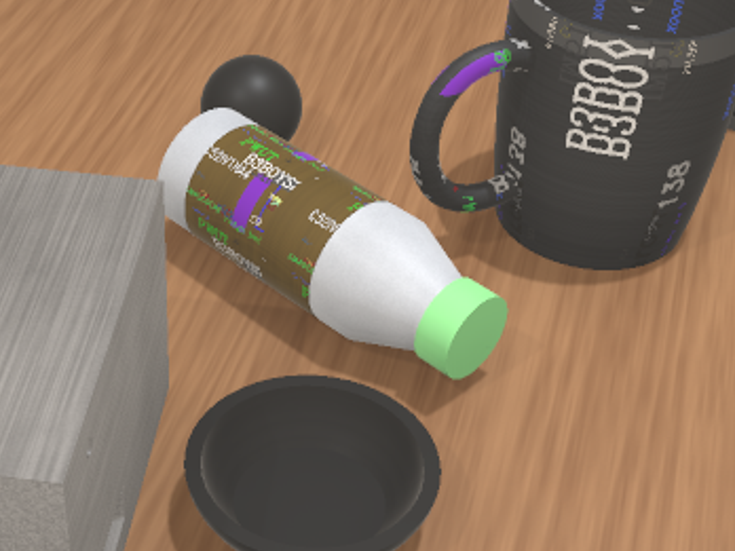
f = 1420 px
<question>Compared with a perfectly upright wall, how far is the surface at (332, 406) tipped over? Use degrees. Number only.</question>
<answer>24</answer>
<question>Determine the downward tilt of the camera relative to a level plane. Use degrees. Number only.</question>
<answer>39</answer>
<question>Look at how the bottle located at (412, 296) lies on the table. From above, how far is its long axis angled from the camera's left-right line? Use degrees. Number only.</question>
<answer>43</answer>
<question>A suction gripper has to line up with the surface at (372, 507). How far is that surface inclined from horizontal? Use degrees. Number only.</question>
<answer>0</answer>
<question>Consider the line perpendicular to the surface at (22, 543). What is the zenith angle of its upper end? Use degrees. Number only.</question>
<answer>90</answer>
